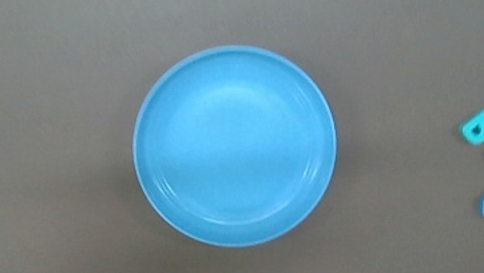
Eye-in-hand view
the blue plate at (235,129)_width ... 0.20 metres
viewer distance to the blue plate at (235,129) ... 0.52 metres
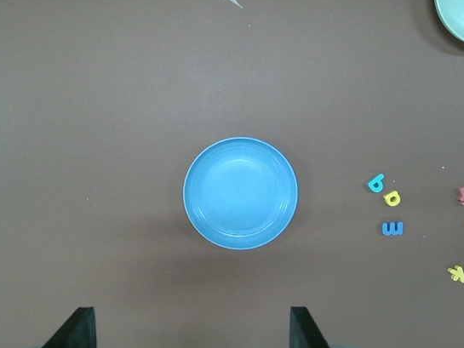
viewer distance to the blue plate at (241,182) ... 0.59 metres
